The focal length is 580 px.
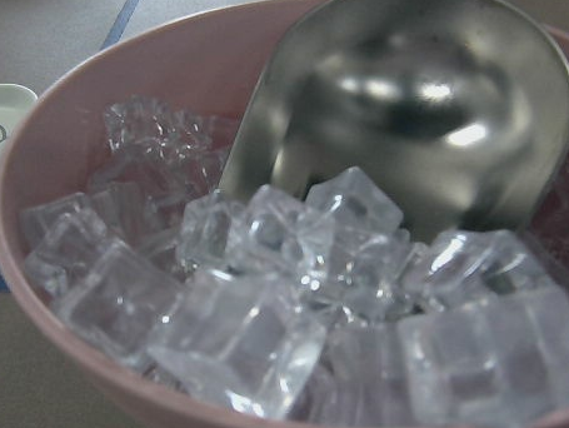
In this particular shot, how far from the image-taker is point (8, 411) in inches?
8.62

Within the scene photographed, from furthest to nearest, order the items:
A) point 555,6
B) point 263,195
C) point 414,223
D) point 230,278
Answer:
point 555,6 → point 414,223 → point 263,195 → point 230,278

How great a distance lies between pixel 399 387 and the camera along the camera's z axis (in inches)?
4.94

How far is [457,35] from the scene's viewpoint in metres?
0.206

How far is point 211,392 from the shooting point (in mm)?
119

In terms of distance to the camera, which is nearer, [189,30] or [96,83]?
[96,83]

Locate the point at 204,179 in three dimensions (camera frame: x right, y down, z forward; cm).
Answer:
(-3.1, -1.3, 22.2)

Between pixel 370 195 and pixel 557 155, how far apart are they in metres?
0.063

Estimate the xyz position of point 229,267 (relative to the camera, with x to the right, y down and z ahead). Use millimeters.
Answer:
(-14, 14, 150)

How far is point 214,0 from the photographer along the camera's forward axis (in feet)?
1.521

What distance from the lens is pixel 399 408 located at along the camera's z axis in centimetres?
12.2

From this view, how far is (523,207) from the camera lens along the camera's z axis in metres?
0.184

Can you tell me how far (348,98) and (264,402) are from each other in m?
0.124

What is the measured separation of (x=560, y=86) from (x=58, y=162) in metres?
0.165

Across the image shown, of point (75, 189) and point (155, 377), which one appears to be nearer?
point (155, 377)

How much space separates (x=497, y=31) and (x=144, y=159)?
0.131 metres

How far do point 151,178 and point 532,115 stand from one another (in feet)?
0.433

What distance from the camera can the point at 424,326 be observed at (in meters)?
0.123

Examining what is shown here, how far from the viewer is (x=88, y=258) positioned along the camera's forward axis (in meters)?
0.167

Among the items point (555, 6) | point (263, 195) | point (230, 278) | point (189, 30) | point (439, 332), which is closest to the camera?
point (439, 332)

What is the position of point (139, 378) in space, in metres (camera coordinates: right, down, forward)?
(-0.031, 0.035, 0.123)

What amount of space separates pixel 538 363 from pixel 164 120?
162 mm

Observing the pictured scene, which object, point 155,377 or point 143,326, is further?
point 143,326
